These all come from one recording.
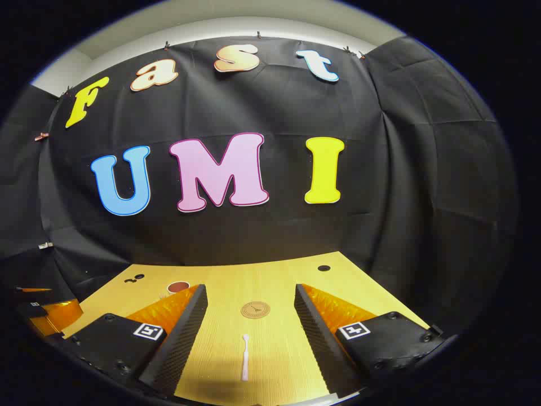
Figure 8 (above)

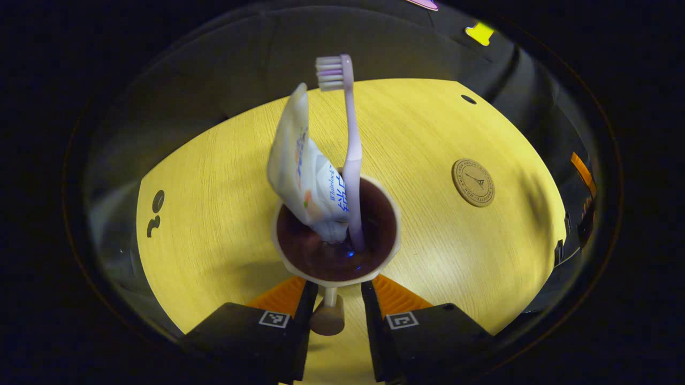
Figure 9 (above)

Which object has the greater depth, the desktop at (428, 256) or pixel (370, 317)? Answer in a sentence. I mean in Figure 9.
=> The desktop at (428, 256) sits farther back.
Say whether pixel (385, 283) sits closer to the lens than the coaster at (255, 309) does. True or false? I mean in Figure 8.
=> false
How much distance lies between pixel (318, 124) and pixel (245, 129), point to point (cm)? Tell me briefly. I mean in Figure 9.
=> Just about 13.6 centimetres.
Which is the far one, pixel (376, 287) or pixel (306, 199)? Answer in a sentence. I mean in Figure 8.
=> Pixel (306, 199) is more distant.
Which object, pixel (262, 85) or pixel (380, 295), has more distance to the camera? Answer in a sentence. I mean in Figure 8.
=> It's pixel (262, 85).
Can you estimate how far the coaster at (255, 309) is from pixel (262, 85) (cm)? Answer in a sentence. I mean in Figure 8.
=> The distance is about 92.1 centimetres.
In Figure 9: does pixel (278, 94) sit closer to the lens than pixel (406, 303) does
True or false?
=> false
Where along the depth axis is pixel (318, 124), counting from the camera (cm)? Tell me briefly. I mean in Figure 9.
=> 25.4 centimetres, roughly.
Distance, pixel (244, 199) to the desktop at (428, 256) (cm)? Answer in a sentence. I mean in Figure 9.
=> It comes to 25.1 centimetres.
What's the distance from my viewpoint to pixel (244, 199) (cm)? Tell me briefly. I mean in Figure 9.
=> Looks like 20.5 centimetres.
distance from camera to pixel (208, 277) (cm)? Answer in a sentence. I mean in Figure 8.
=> It's 66.1 centimetres away.
